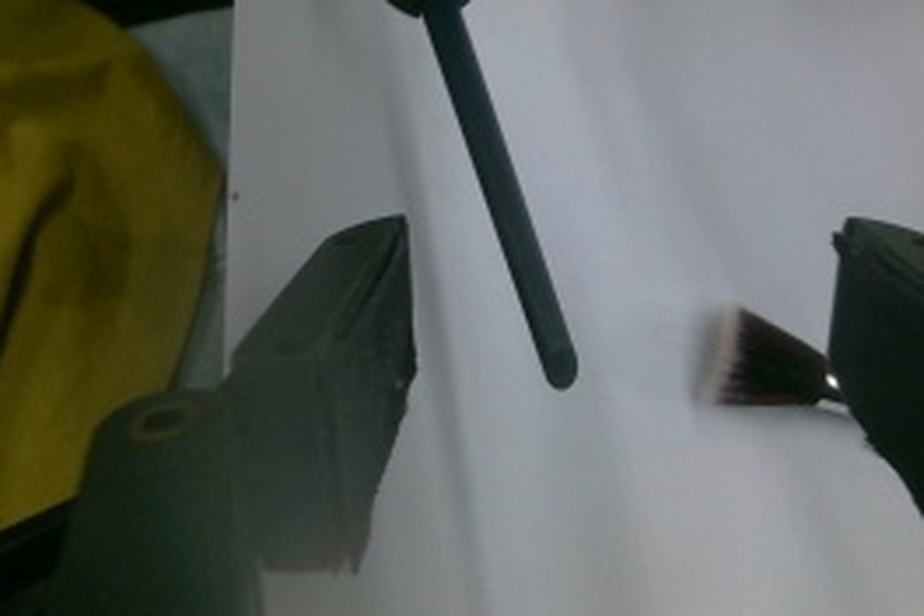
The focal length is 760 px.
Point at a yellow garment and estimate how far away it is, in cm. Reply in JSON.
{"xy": [19, 176], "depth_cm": 28.0}
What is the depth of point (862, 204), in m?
0.227
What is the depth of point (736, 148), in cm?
23.4
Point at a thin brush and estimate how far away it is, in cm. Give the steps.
Position in the image: (771, 372)
Opposite edges: (775, 327), (775, 404)
Apparent size = 404 - 327 = 77 px
Real size ≈ 2.0 cm
Depth = focal length · real size / apparent size = 760 · 2.0 / 77 = 19.7 cm
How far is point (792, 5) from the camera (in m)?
0.250
